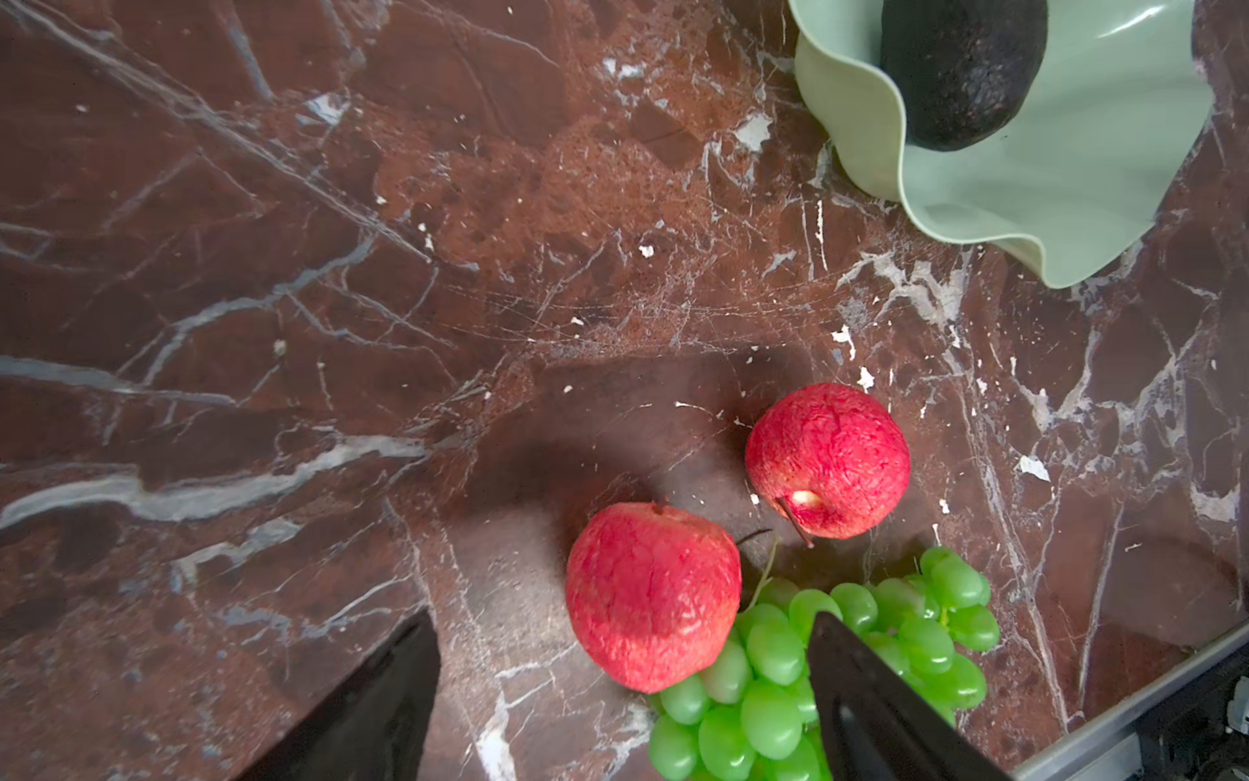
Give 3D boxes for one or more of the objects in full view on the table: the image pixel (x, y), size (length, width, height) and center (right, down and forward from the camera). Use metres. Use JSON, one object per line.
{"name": "red apple", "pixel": [653, 591], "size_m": [0.050, 0.046, 0.058], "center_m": [0.003, 0.058, 0.152]}
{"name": "red apple", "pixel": [839, 461], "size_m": [0.051, 0.042, 0.057], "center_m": [0.069, 0.024, 0.174]}

